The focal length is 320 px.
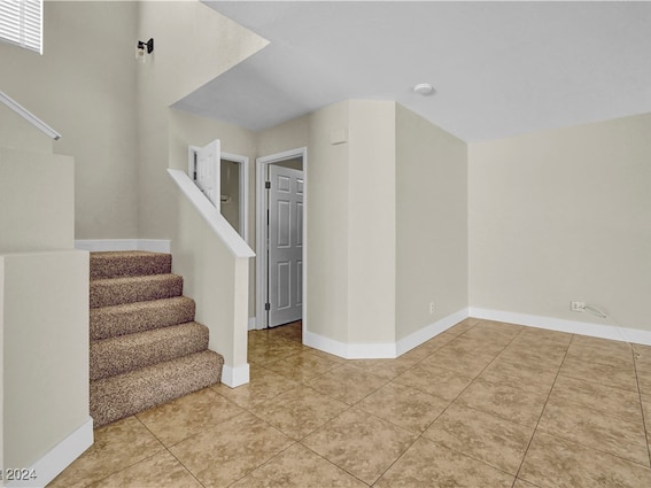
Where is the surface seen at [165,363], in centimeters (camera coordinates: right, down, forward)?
(-119, 89, 247)

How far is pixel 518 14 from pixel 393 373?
8.70 feet

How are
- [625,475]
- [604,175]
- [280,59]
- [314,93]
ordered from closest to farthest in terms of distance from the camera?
[625,475] < [280,59] < [314,93] < [604,175]

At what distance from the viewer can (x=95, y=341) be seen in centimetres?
241

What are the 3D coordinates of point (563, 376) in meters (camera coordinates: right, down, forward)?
(2.01, 1.12, 2.65)

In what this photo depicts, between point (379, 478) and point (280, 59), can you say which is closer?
point (379, 478)

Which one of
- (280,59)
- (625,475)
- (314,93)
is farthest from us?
(314,93)

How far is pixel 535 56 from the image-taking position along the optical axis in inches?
87.9

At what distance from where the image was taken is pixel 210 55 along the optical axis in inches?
110

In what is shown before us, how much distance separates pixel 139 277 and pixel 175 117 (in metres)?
1.69

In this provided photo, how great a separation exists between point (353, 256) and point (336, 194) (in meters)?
0.63

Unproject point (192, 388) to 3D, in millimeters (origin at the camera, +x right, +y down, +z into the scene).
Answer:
(-976, 1067, 2433)

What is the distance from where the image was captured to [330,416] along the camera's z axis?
6.90 feet

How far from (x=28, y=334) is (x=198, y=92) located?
235 centimetres

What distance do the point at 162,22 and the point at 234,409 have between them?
415 centimetres

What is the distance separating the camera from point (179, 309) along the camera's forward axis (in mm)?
2881

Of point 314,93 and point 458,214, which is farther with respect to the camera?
point 458,214

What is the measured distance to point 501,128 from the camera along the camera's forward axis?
380 centimetres

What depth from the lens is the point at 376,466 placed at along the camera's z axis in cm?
163

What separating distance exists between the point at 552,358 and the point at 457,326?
120 centimetres

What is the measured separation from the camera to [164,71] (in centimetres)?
357

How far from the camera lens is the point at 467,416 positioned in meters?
2.07

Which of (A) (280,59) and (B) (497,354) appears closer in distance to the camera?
(A) (280,59)
